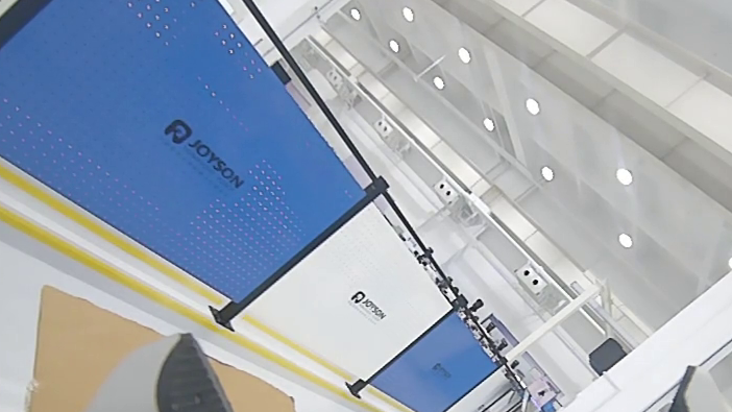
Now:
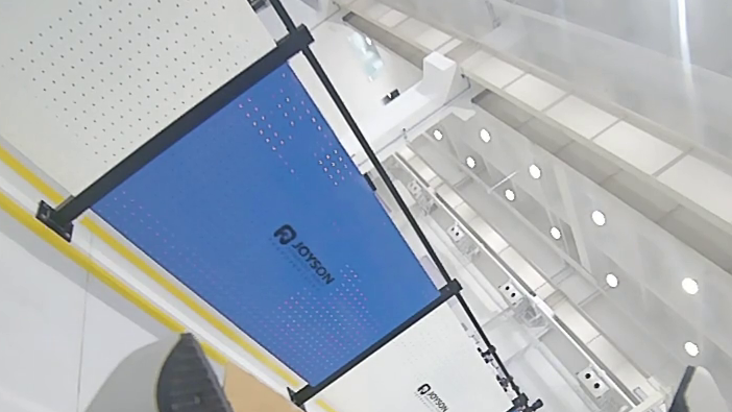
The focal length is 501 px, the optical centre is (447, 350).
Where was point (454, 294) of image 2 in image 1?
[380, 193]
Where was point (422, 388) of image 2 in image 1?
[357, 296]
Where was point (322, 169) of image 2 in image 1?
[214, 52]
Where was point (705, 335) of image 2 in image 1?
[638, 226]
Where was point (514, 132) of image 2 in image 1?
[440, 10]
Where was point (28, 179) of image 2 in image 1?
out of view
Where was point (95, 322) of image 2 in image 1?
out of view
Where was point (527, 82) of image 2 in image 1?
out of view
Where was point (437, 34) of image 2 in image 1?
out of view
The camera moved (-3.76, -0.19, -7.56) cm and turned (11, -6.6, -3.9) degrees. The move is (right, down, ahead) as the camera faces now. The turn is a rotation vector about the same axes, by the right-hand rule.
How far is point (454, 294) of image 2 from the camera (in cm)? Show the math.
In image 1: (380, 193)
Lens distortion: small
Corrected for the turn = (380, 193) rotated by (-11, 6.6, 3.9) degrees = (447, 293)
Parallax in x = 447 - 454 = -7 px, too small to triangulate
Depth: about 292.6 cm
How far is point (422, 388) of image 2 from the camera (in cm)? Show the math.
In image 1: (357, 296)
Lens distortion: small
Corrected for the turn = (357, 296) rotated by (-11, 6.6, 3.9) degrees = (416, 389)
Parallax in x = 416 - 422 = -6 px, too small to triangulate
Depth: about 336.8 cm
